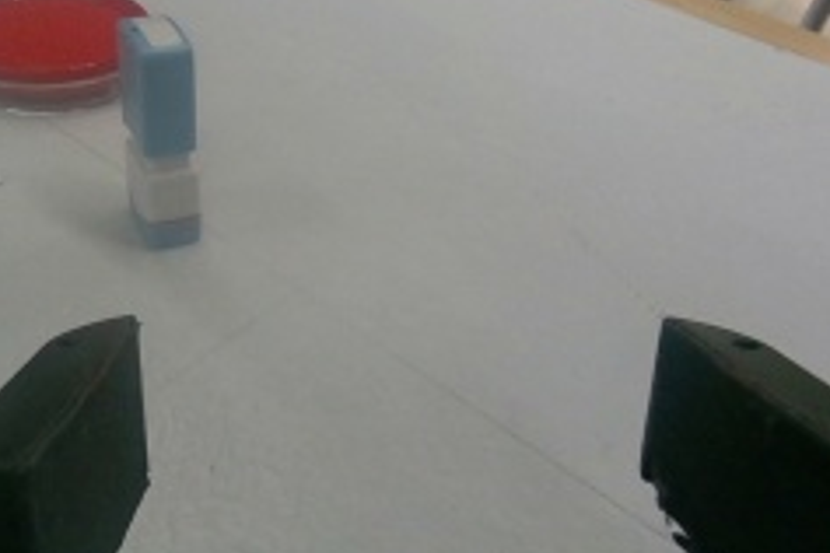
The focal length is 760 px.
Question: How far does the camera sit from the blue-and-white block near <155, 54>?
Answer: The blue-and-white block near <155, 54> sits about 18.6 centimeters away.

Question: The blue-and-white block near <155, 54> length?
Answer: 3.4 centimeters end to end.

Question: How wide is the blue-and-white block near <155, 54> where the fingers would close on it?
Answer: Best guess: 1.8 centimeters.

